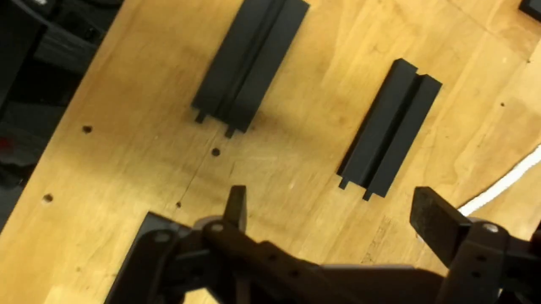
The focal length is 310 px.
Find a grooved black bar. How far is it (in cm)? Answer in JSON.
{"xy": [429, 87], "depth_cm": 36.9}
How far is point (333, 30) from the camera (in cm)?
35.3
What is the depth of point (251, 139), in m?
0.35
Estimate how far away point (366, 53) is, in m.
0.36
